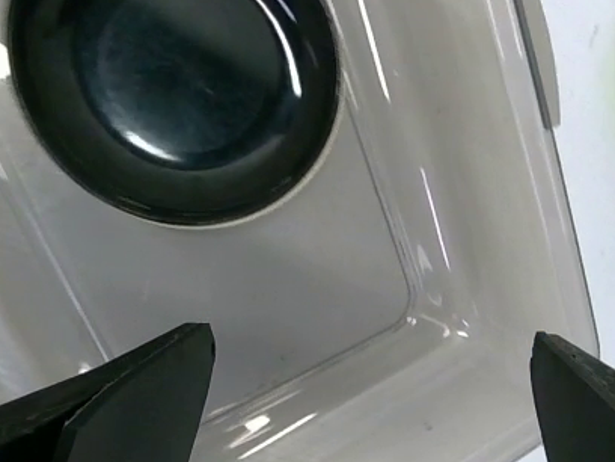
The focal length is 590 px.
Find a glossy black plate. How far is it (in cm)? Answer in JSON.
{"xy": [175, 53], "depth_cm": 28.6}
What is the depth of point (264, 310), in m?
0.345
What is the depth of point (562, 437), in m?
0.120
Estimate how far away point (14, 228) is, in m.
0.285
